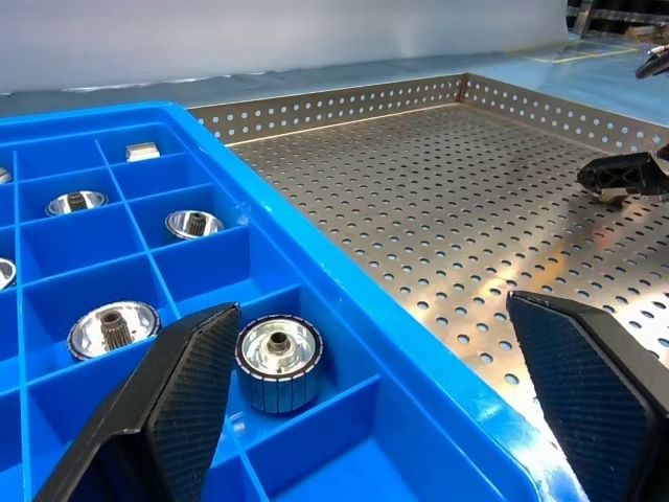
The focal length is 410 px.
Input: In this picture, how far from the camera is pixel column 351, row 201?
A. 540 mm B. 349 mm C. 834 mm D. 226 mm
Output: B. 349 mm
Input: In this picture, how far from the camera is pixel column 570, row 150?
A. 489 mm B. 263 mm
Output: A. 489 mm
Input: In this picture, how far from the camera is pixel column 295, row 310?
A. 187 mm B. 107 mm C. 61 mm
Output: A. 187 mm
Input: In this picture, how far from the camera is pixel column 329, row 393?
A. 106 mm B. 176 mm
Output: B. 176 mm
